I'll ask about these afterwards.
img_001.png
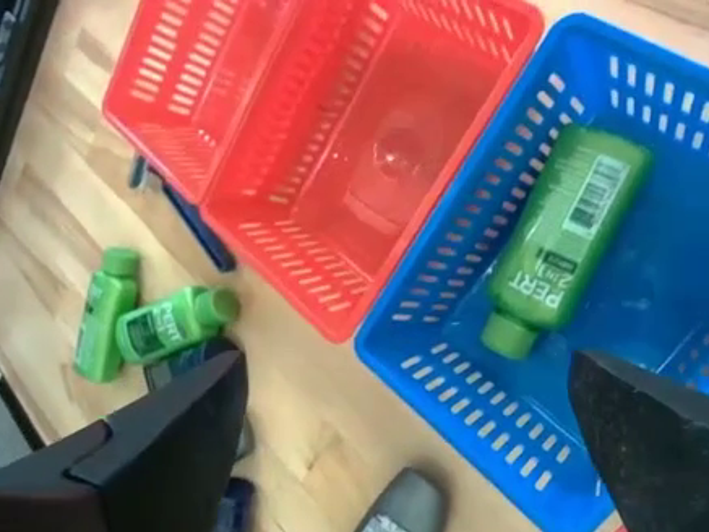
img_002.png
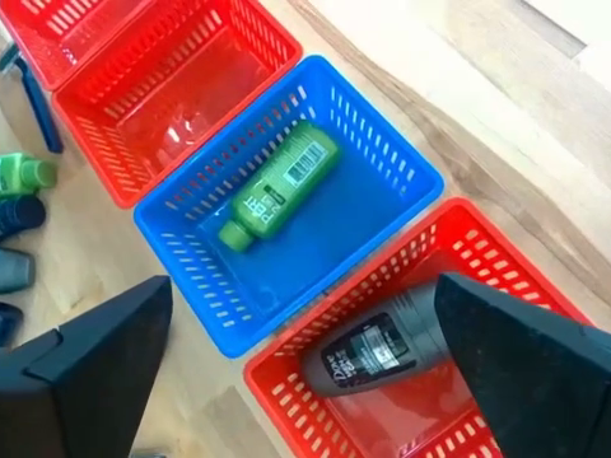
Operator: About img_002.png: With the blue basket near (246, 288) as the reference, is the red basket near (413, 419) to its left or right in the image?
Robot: Right.
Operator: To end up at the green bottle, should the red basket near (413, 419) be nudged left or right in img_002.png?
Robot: Left.
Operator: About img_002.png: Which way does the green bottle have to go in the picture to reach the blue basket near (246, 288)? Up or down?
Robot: Down.
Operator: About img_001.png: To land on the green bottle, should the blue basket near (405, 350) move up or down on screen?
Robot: Up.
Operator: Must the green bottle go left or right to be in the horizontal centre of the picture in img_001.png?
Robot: Left.
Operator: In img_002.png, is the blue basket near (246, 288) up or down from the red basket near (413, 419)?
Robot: Up.
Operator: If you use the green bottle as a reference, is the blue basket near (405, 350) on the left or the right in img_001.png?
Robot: Left.
